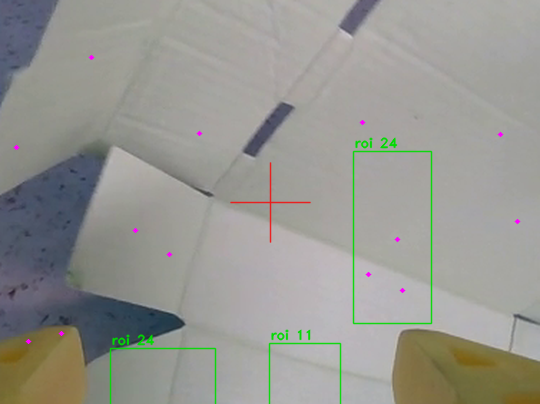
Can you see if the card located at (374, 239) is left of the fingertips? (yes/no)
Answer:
No
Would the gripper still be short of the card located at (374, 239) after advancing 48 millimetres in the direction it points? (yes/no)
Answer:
Yes
